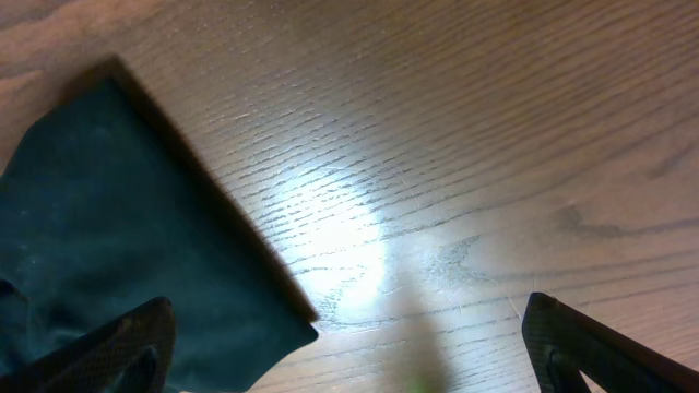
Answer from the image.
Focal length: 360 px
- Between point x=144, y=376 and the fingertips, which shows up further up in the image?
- the fingertips
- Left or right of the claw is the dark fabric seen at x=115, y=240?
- left
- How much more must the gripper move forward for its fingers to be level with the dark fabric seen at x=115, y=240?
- 111 millimeters
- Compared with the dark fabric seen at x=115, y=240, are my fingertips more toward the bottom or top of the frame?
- bottom
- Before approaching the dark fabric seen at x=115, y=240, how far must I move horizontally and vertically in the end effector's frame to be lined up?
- 142 millimeters to the left, then 44 millimeters down
